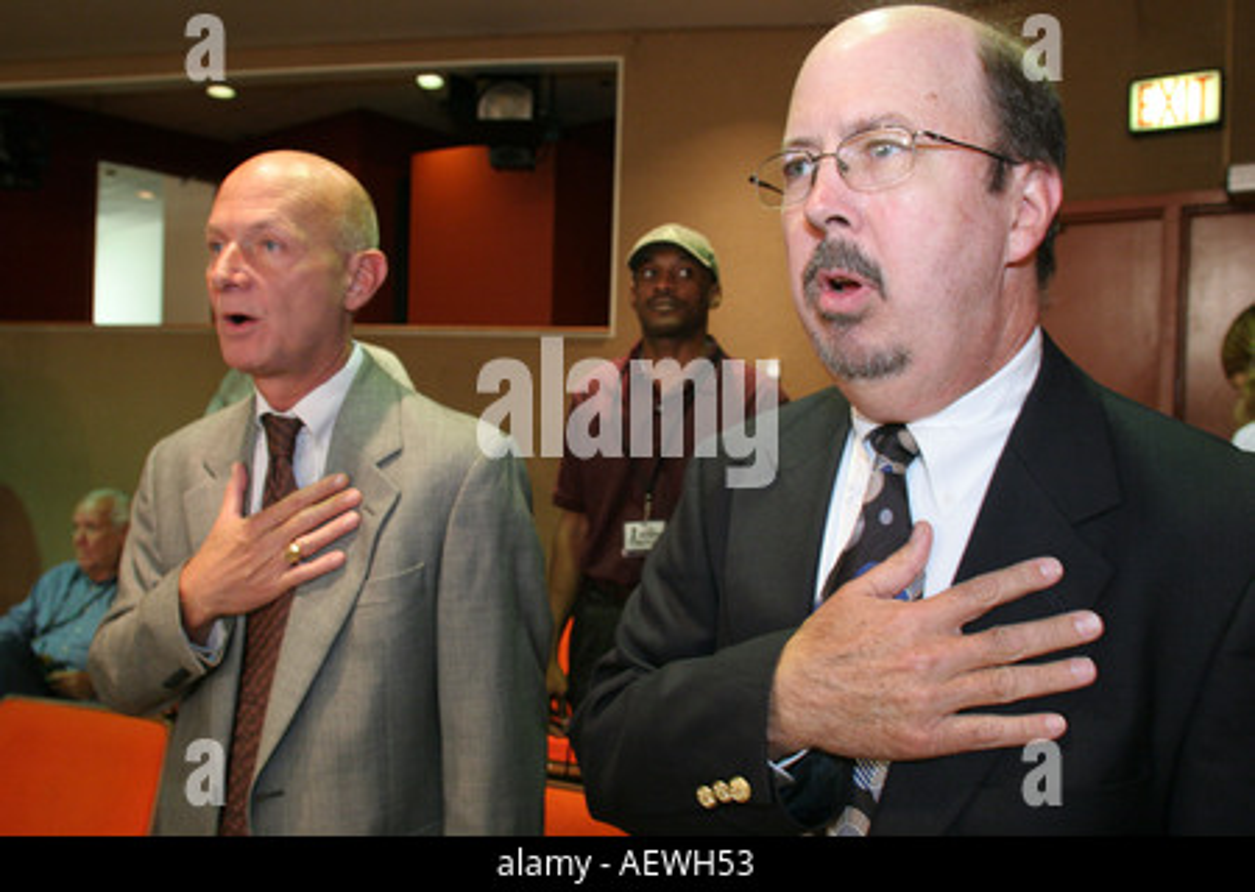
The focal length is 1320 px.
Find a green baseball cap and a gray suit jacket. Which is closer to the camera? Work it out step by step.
Green baseball cap: at (679, 241), depth: about 251.5 cm
Gray suit jacket: at (358, 636), depth: about 137.4 cm
Depths: 137.4 < 251.5
Closer to the camera: gray suit jacket
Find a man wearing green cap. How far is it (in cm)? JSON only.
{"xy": [648, 447], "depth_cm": 238.7}
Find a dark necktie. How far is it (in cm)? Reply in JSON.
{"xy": [260, 639], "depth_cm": 140.2}
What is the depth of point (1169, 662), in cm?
98.6
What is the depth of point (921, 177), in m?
1.055
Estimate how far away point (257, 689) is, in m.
1.386
